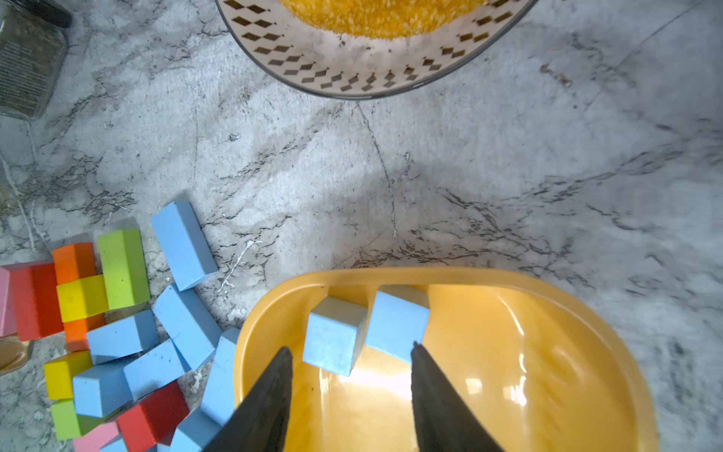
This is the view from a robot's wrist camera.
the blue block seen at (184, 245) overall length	6.3 centimetres
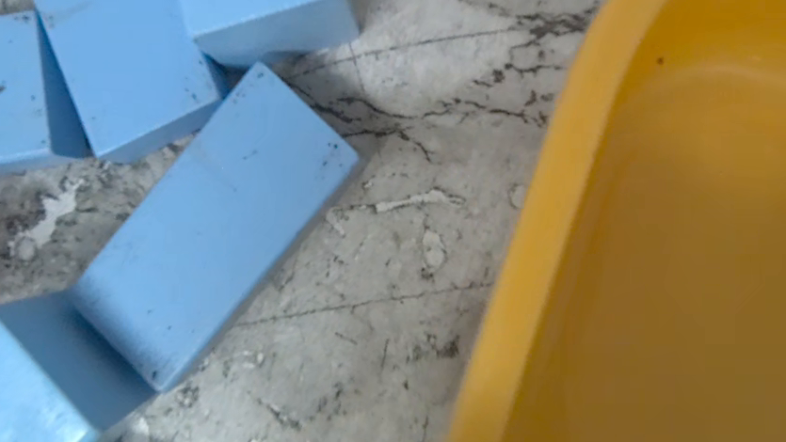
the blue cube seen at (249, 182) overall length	6.0 centimetres
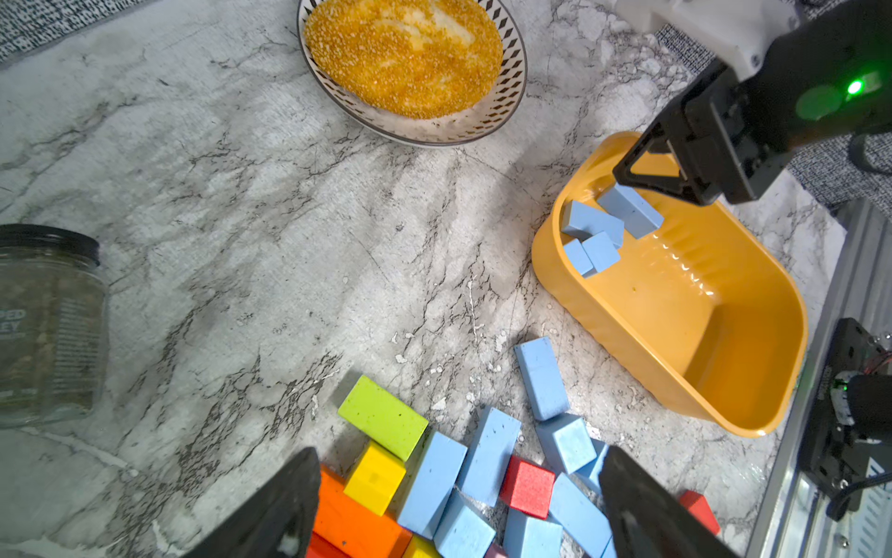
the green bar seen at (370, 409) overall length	5.8 centimetres
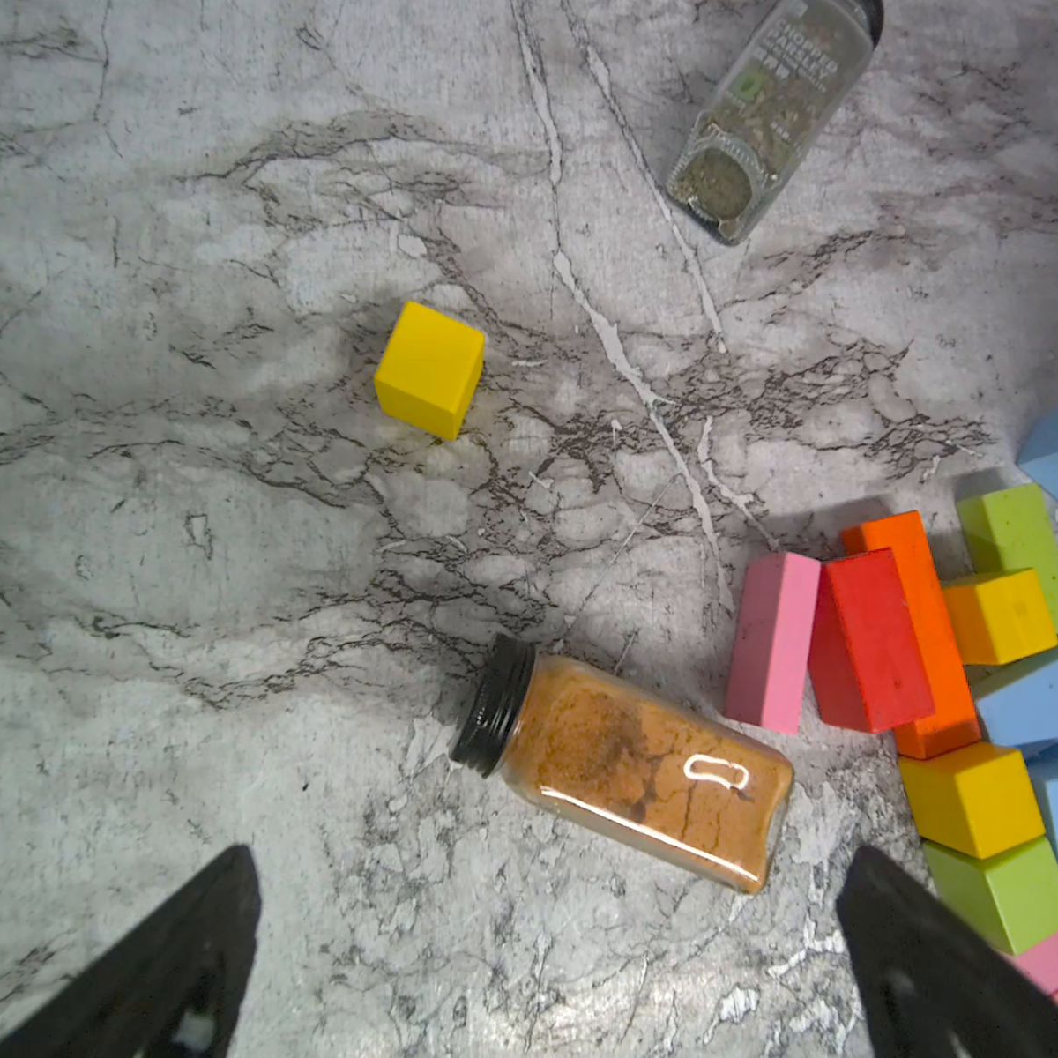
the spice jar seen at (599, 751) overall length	10.2 centimetres
